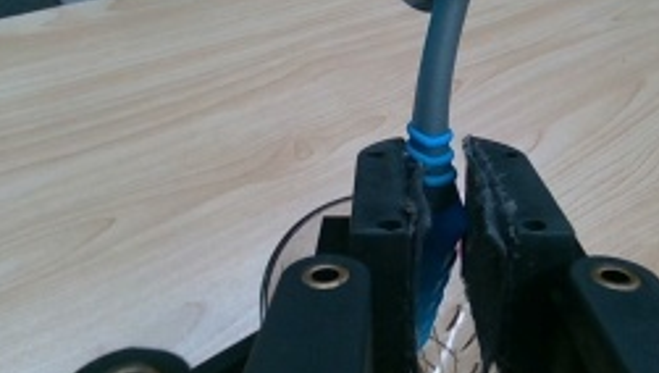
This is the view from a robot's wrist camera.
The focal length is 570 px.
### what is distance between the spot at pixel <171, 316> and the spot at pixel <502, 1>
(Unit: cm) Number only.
34.2

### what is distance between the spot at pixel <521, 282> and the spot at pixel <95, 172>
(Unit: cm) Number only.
27.3

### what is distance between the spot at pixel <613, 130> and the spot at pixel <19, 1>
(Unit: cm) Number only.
139.9

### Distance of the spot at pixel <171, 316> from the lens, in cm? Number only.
26.4

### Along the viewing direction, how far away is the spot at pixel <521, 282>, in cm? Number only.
7.6

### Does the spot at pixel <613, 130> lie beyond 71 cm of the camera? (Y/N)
N.

